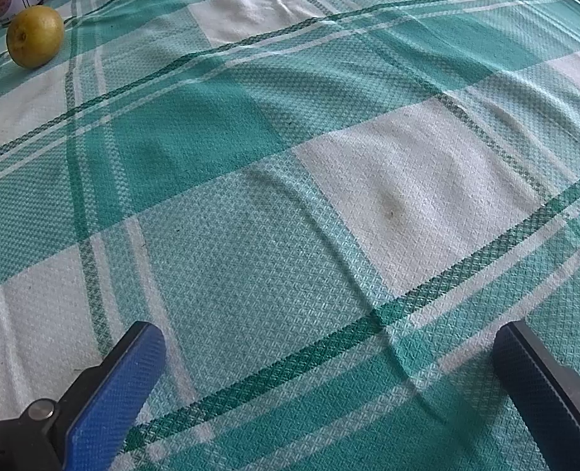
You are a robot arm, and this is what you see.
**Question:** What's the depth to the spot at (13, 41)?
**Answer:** 206 mm

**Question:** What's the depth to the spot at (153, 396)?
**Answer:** 106 mm

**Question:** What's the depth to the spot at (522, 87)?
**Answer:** 171 mm

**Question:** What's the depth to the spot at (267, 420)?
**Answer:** 100 mm

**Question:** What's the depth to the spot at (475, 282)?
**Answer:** 116 mm

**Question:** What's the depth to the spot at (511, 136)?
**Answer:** 152 mm

